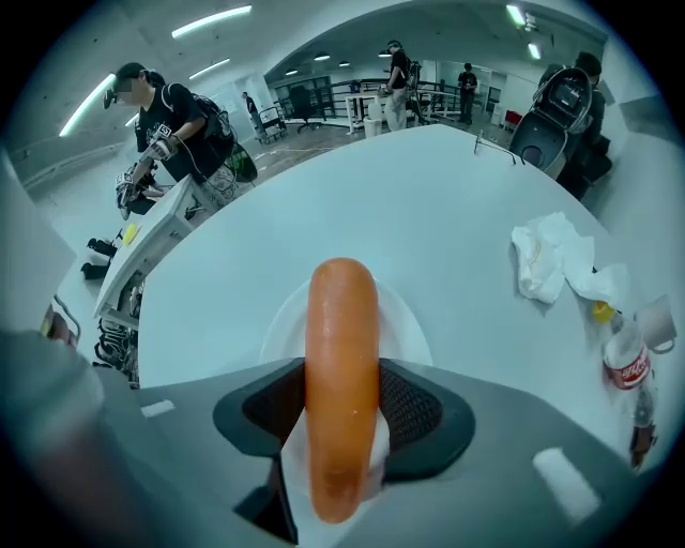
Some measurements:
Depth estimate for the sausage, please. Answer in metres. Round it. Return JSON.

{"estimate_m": 0.09}

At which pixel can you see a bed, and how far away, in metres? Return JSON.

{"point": null, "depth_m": null}

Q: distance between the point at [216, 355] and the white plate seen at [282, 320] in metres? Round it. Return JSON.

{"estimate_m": 0.09}

